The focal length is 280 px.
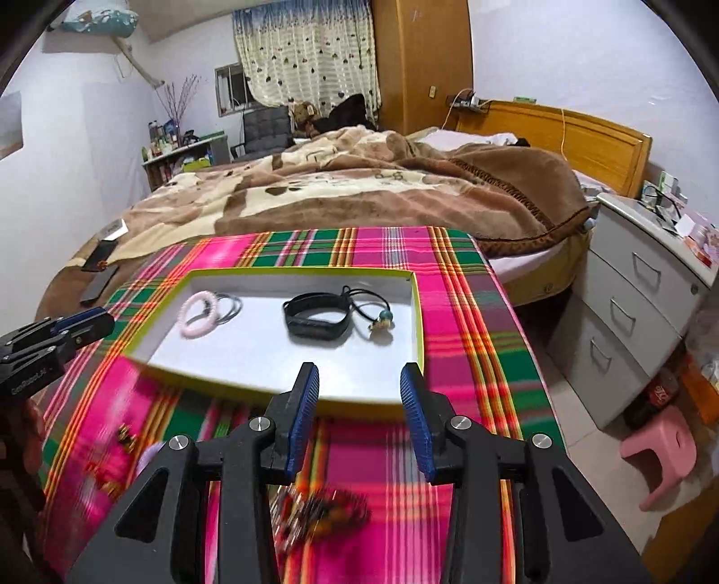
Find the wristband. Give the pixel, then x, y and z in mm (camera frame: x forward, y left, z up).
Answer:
(319, 330), at (246, 35, -26)

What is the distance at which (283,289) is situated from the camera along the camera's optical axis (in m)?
0.310

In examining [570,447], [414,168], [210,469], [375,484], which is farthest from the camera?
[414,168]

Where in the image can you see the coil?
(193, 332)

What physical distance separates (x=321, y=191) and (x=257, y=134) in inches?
77.02

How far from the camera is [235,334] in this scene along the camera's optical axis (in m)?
0.265

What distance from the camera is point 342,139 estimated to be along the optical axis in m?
1.257

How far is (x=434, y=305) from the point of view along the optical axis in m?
0.287

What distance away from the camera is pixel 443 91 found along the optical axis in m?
1.499

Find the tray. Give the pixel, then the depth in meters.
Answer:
[269,354], 0.243 meters

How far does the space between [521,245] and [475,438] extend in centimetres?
63.8

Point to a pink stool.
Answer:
[661, 454]

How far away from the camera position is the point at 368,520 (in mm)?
132

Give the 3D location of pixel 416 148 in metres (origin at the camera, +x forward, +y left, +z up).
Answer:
(1.277, -0.310, 0.803)

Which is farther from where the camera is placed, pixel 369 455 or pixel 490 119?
pixel 490 119

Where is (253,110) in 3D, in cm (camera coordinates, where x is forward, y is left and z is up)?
(202.8, 99.2, 181.3)

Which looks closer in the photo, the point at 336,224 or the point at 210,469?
the point at 210,469

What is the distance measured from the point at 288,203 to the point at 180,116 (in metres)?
2.430

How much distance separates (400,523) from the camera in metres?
0.130

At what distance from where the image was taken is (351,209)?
677 mm

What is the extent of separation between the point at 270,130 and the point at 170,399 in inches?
101.12

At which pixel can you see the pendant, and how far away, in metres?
(382, 321), 0.251 metres
